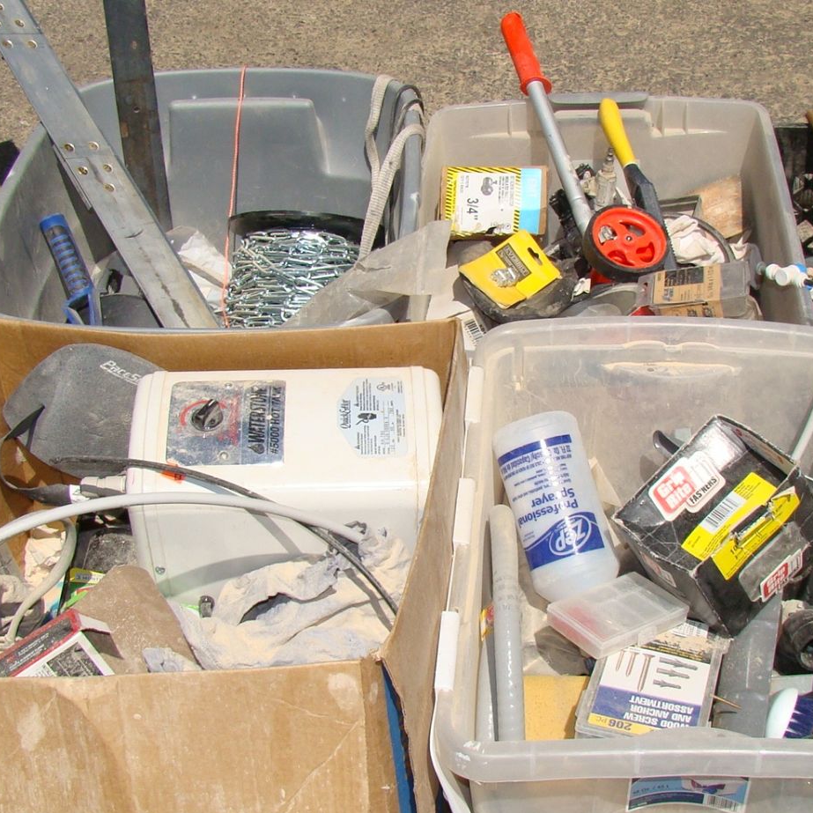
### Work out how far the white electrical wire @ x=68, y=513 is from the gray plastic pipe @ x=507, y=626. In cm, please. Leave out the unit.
36.5

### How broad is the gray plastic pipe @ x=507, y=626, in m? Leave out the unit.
0.022

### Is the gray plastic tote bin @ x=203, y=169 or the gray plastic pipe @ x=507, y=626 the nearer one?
gray plastic pipe

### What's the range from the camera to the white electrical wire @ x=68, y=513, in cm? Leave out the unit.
114.8

